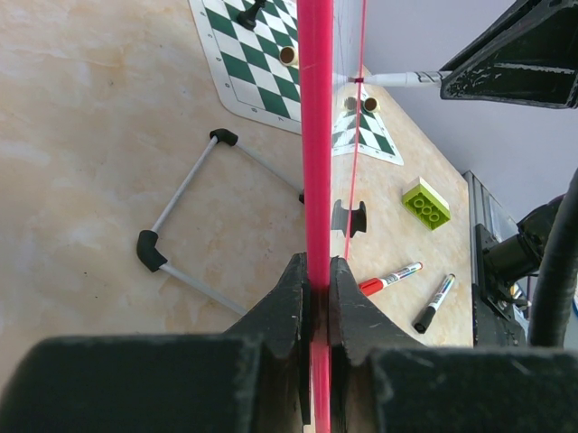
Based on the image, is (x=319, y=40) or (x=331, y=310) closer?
(x=319, y=40)

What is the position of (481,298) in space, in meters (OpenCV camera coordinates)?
(0.265, 0.113, 0.516)

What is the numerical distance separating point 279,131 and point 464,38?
51.9 centimetres

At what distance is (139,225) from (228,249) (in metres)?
0.063

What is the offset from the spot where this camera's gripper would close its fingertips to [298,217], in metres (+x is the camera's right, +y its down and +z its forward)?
(-0.002, -0.018, 0.207)

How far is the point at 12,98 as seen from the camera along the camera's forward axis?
239 mm

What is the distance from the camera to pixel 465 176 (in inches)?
32.57

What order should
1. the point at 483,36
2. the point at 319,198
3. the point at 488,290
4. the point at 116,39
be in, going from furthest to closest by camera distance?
the point at 488,290
the point at 116,39
the point at 483,36
the point at 319,198

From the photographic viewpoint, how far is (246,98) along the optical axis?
1.327 ft

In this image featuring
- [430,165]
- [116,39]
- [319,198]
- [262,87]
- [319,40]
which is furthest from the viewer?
[430,165]

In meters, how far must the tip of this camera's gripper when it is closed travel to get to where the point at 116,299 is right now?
0.125

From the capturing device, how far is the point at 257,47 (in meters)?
0.489

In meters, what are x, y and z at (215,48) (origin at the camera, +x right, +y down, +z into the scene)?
(-0.077, -0.179, 0.419)

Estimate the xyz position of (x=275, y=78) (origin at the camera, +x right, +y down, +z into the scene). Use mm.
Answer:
(-16, -166, 472)

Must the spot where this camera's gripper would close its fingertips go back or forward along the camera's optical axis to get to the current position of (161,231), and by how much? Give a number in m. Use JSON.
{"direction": "forward", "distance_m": 0.107}

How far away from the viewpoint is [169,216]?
26.6cm

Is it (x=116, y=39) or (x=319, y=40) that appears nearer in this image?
(x=319, y=40)

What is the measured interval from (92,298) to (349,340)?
0.571 feet

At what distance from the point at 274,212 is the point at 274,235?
0.083ft

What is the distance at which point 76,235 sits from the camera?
21.9 cm

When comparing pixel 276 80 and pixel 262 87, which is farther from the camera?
pixel 276 80

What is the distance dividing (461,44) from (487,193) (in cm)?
32.1

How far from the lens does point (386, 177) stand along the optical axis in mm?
534

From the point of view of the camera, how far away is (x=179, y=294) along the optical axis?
240mm

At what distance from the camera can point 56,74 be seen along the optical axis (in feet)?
0.880

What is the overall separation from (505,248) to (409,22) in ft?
1.529

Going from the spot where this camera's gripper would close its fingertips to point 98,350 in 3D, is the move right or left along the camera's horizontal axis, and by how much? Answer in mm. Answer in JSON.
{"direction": "left", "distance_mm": 28}
